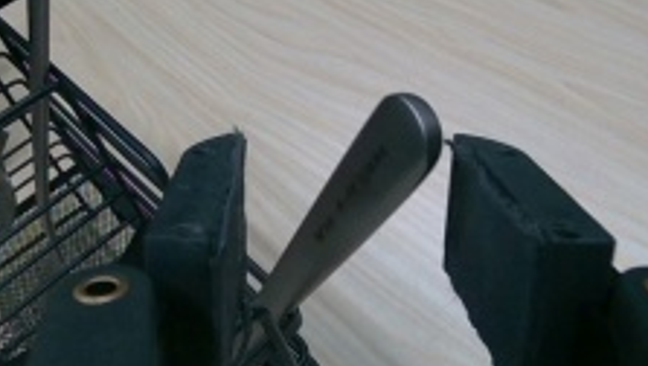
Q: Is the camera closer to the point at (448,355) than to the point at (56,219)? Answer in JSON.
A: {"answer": true}
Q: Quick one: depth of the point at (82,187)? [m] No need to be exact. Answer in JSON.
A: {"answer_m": 0.35}
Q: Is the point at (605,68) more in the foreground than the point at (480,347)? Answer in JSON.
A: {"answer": false}
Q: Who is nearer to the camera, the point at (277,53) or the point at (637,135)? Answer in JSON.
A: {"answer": "point at (637,135)"}
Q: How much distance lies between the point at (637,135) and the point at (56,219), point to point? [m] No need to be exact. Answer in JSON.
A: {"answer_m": 0.30}
